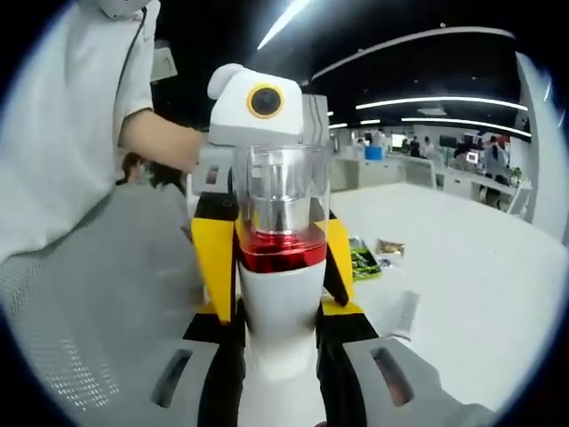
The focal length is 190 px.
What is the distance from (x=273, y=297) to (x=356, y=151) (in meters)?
3.519

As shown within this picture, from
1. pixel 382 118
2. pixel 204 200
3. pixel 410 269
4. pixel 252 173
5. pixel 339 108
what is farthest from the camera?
pixel 339 108

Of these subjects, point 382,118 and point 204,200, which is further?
point 382,118

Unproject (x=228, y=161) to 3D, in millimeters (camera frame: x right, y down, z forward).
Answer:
(-40, -41, 137)

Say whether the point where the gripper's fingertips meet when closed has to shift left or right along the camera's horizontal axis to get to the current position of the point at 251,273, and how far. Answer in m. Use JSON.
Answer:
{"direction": "left", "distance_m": 0.023}

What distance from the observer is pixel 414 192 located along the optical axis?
2.614 feet

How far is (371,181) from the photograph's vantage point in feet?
8.871

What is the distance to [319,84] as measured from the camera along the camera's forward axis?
371.5 cm

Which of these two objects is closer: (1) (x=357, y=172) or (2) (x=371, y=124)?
(1) (x=357, y=172)

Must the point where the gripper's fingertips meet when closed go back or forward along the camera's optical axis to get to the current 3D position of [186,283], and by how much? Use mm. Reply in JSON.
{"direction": "forward", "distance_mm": 165}

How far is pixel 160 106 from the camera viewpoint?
118.99 inches

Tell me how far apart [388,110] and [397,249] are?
549.4 cm

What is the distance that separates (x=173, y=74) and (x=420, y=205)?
3387mm

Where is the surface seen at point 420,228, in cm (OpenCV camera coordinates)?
(38.9, 3.9, 42.4)

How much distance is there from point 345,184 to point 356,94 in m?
2.622

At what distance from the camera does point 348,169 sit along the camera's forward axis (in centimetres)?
338.7

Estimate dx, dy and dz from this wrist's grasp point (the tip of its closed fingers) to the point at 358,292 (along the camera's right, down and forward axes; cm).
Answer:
(10.6, 6.3, 12.4)

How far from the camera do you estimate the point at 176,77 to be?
7.748ft

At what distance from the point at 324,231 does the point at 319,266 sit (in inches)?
0.58

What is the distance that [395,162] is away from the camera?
8.147 feet

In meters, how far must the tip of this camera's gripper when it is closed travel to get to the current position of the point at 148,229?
0.293

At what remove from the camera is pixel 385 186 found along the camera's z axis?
0.948 metres

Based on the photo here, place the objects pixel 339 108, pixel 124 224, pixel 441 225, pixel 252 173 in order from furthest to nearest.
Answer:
pixel 339 108 > pixel 441 225 > pixel 124 224 > pixel 252 173

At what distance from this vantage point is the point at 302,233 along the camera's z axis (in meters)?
0.070

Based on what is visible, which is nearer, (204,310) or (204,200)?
(204,310)

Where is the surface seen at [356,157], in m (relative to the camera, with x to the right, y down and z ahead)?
(1.352, -1.026, 3.126)

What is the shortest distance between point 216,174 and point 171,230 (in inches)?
11.47
